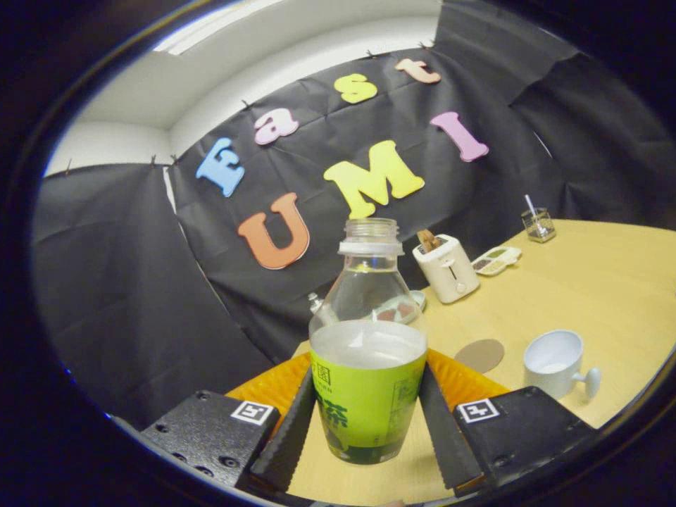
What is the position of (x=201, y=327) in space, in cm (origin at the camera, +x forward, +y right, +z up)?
(78.9, -59.6, -35.1)

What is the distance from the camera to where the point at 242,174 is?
3.274 ft

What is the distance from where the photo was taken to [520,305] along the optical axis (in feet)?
1.212

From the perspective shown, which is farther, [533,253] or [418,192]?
[418,192]

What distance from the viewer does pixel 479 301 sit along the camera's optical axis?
51.3 centimetres

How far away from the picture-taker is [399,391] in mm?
88

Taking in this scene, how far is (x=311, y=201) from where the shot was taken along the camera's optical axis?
0.956m

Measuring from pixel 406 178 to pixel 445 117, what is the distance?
42.9 centimetres

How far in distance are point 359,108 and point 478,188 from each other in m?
0.701

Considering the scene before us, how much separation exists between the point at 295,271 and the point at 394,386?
0.925 metres

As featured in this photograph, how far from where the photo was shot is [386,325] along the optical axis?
0.096 metres

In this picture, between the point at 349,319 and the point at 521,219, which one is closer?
the point at 349,319

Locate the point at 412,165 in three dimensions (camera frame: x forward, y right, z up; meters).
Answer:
(0.858, 0.305, 0.431)

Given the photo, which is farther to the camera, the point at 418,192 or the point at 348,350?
the point at 418,192

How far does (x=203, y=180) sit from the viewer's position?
3.391 feet

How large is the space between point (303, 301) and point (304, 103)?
1120 mm

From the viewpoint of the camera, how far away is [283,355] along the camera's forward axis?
1.027 metres

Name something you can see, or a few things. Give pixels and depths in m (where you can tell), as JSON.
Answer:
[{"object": "white cup", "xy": [555, 362]}, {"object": "round brown coaster", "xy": [479, 354], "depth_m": 0.315}, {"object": "worktop", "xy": [589, 296]}, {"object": "small flat dish", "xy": [496, 260], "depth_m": 0.643}, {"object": "cream toaster", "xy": [446, 269], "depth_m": 0.567}, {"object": "glass", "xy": [539, 224]}]
